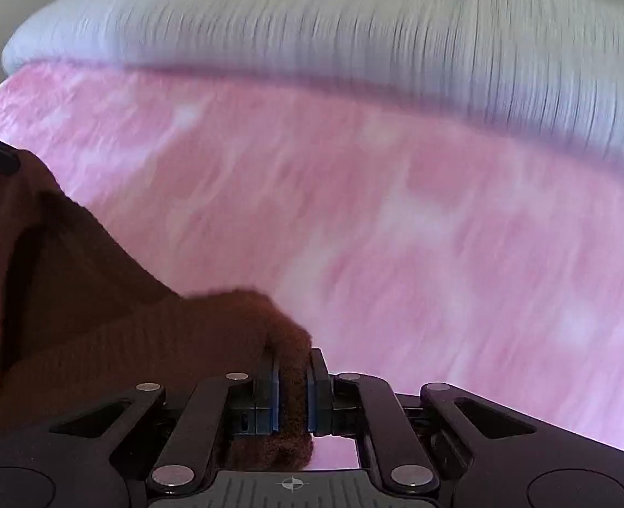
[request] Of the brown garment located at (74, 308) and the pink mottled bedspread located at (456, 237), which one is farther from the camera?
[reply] the pink mottled bedspread
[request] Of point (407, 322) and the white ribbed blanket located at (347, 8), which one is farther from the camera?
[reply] the white ribbed blanket located at (347, 8)
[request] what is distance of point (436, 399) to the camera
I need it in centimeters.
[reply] 8.5 centimeters
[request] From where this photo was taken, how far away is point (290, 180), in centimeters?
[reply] 41.8 centimeters
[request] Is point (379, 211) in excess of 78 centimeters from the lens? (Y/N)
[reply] N
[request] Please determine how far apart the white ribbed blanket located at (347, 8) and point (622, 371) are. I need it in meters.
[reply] 0.515 meters
